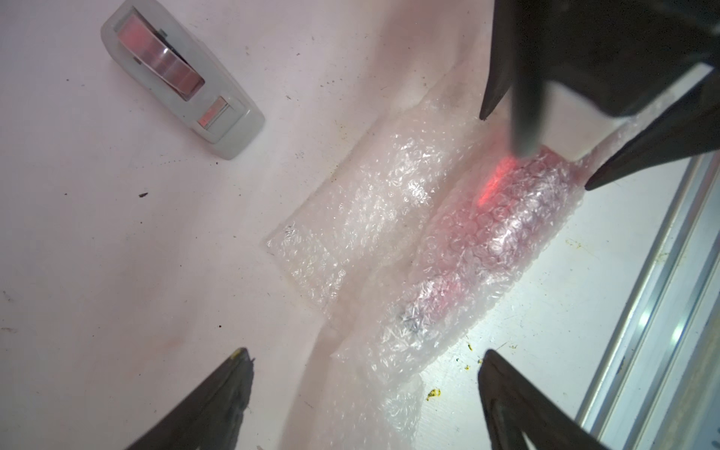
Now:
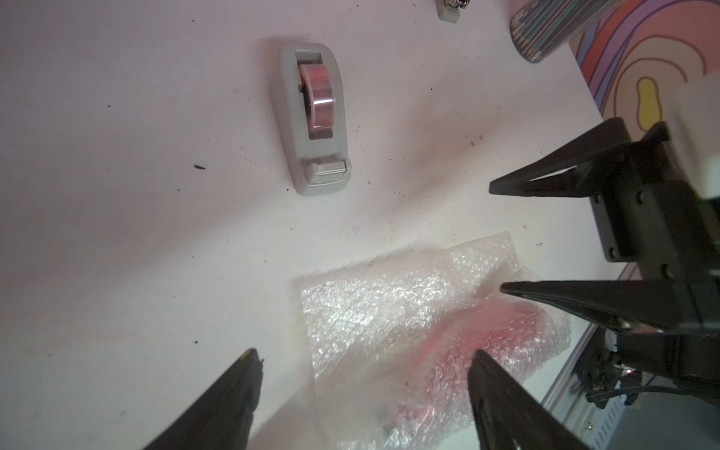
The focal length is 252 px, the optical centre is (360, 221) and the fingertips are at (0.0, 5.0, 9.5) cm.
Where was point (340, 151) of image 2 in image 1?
[219, 91]
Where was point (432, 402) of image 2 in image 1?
[455, 270]
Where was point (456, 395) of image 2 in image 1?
[476, 252]
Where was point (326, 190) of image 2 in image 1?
[247, 137]
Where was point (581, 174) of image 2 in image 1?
out of view
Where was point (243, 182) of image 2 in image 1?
[179, 183]
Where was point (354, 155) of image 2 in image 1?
[255, 80]
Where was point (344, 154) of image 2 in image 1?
[228, 89]
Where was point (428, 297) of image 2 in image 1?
[411, 171]
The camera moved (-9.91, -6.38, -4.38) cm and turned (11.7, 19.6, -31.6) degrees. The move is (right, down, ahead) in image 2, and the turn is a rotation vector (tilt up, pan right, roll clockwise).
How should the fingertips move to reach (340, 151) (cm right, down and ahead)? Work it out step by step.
In image 1: (219, 91)
Lens distortion: small
Without the rotation = (219, 91) rotated by (-11.7, -19.6, 31.6) degrees = (204, 47)
Disparity in x = 204 - 340 = -136 px
Pixels from centre = 204 - 360 = -156 px
Depth = (focal length · move right - pixels from centre · move ahead) / disparity = (252 · (-9.91) - (-156) · (-4.38)) / (-136) = (-2497.32 - 683.28) / (-136) = -3180.6 / (-136) = 23.4 cm
Right of the camera ≈ -1.9 cm
Down from the camera ≈ -6.1 cm
From the fingertips = (right, down, depth) - fingertips = (-1.9, -6.1, 23.4) - (0.0, 5.0, 9.5) = (-1.9, -11.1, 13.9) cm
Is that point where the fingertips would close? no
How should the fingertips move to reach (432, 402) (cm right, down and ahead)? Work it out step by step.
In image 1: (455, 270)
Lens distortion: small
Without the rotation = (455, 270) rotated by (-11.7, -19.6, 31.6) degrees = (318, 342)
Disparity in x = 318 - 432 = -114 px
Pixels from centre = 318 - 360 = -42 px
Depth = (focal length · move right - pixels from centre · move ahead) / disparity = (252 · (-9.91) - (-42) · (-4.38)) / (-114) = (-2497.32 - 183.96) / (-114) = -2681.28 / (-114) = 23.5 cm
Right of the camera ≈ 6.7 cm
Down from the camera ≈ 15.9 cm
From the fingertips = (right, down, depth) - fingertips = (6.7, 15.9, 23.5) - (0.0, 5.0, 9.5) = (6.7, 10.9, 14.0) cm
Is that point where the fingertips would close? no
